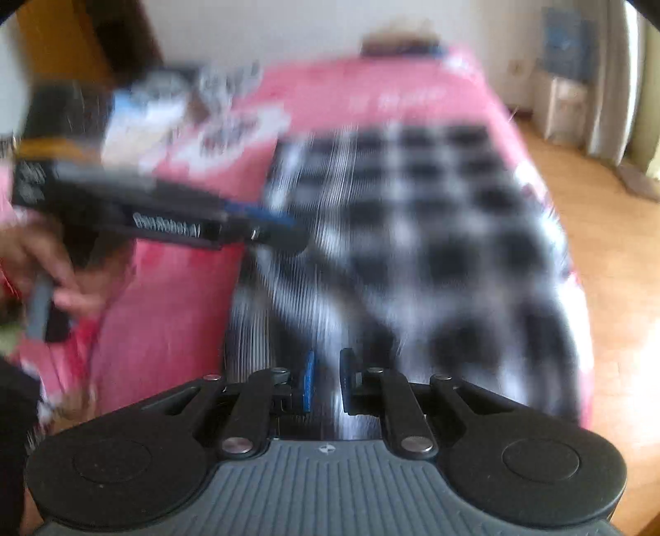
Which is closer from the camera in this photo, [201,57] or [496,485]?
[496,485]

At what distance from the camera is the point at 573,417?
0.352ft

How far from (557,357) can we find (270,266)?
0.667 feet

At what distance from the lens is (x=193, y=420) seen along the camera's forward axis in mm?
61

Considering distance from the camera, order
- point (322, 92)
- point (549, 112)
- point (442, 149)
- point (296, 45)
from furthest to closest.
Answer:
1. point (296, 45)
2. point (549, 112)
3. point (322, 92)
4. point (442, 149)

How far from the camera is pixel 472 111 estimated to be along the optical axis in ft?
1.187

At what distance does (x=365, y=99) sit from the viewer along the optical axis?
45.3 centimetres

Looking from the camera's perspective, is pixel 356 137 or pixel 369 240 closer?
pixel 369 240

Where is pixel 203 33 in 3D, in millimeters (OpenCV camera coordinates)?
(-770, -1544, 1336)

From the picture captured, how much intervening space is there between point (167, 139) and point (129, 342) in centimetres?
46.9

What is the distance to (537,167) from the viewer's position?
1014 millimetres

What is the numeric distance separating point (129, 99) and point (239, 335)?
63.8cm

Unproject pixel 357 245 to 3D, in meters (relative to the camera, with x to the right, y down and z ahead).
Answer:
(0.022, -0.026, 0.228)

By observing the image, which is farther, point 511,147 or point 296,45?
point 296,45

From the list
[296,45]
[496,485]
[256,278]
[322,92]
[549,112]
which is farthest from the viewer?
[296,45]

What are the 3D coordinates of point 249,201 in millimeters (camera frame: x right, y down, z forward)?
(-87, -88, 329)

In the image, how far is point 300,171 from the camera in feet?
1.041

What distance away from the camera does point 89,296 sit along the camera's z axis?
0.472 feet

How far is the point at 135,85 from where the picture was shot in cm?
49.6

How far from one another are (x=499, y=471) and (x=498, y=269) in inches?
6.40

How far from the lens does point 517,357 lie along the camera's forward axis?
0.463 feet

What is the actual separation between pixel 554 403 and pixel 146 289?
0.353 meters

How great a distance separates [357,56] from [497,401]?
3.257 feet
